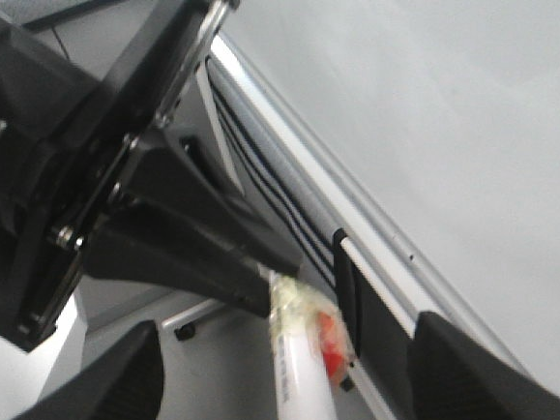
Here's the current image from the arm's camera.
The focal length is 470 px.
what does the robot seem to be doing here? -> it seems to be gripping or reaching for a small, pale object with its black fingers.
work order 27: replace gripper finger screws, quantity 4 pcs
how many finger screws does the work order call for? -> the work order calls for 4 pcs.
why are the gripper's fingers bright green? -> they aren't green, the gripper's fingers are black.
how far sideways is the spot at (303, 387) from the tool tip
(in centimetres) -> 0.3 right
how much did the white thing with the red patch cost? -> i can't tell its price from a photo.
